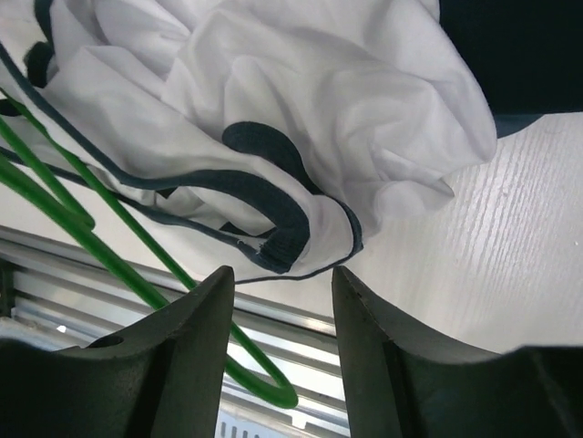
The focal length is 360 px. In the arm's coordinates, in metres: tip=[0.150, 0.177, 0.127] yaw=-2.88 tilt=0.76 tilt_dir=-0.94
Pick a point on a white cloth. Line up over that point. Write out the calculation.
White cloth: pixel (379, 104)
Going straight down, the gripper lands at: (292, 262)
Error right in the picture ~ 0.032 m
Error up in the picture ~ 0.072 m
Picture right, in the arm's axes = (cos(yaw), sin(yaw)) = (cos(-2.88), sin(-2.88)) = (-0.966, -0.259)
Picture up, in the arm's axes = (-sin(yaw), cos(yaw)) = (0.259, -0.966)
Move = error right * picture right + error up * picture up = 0.032 * (-0.966, -0.259) + 0.072 * (0.259, -0.966) = (-0.012, -0.078) m
Goal = tip + move = (0.150, 0.177) + (-0.012, -0.078) = (0.138, 0.099) m
Distance to move = sqrt((-0.012)**2 + (-0.078)**2) = 0.079 m
Lined up already (within 0.02 m)? 0.079 >= 0.02, so no
